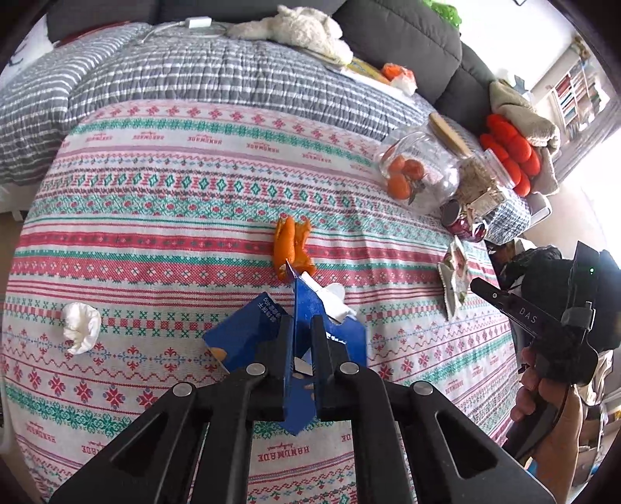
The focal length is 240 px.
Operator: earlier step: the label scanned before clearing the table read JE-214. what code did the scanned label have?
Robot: it was JE-214
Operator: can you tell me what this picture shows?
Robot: a black gripper reaches over a table with a festive patterned cloth and some scattered litter, while a hand holds another black device on the right and a grey and white quilt lies behind.
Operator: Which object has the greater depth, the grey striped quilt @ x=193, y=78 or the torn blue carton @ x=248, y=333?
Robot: grey striped quilt
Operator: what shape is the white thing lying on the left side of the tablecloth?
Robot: it's a crumpled, roughly rounded lump.
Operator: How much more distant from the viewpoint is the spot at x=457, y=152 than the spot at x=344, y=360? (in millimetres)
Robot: 148
